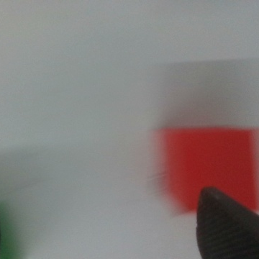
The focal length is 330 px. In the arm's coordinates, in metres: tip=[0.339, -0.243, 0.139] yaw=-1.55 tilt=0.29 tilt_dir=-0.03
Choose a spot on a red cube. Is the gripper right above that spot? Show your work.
Red cube: at (211, 169)
Spot straight below the gripper: (92, 158)
Gap right in the picture ≈ 0.065 m
Gap up in the picture ≈ 0.003 m
Picture right, in the arm's axes = (cos(yaw), sin(yaw)) = (cos(-1.55), sin(-1.55)) = (0.021, -1.000)
Picture up, in the arm's axes = (-sin(yaw), cos(yaw)) = (1.000, 0.021)
Move = gap right × picture right + gap up × picture up = 0.065 × (0.021, -1.000) + 0.003 × (1.000, 0.021) = (0.004, -0.065) m
Goal = tip + move = (0.339, -0.243) + (0.004, -0.065) = (0.343, -0.308) m
Length of the move = √(0.004² + (-0.065)²) = 0.065 m
Lined up (within 0.02 m)? 0.065 ≥ 0.02, so no
